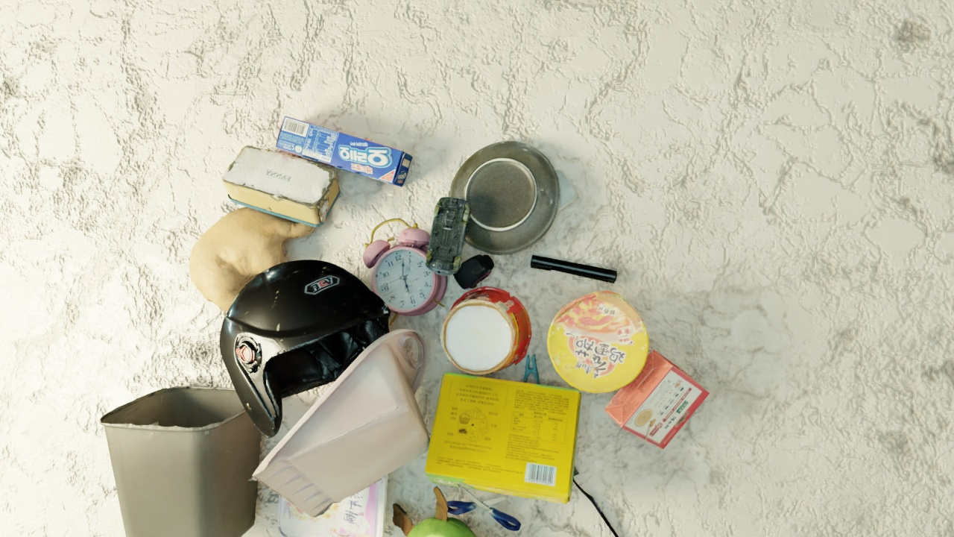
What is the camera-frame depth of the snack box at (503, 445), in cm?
100.7
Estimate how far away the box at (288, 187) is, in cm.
108.3
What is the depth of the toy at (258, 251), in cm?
110.1
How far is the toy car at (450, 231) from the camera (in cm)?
102.7
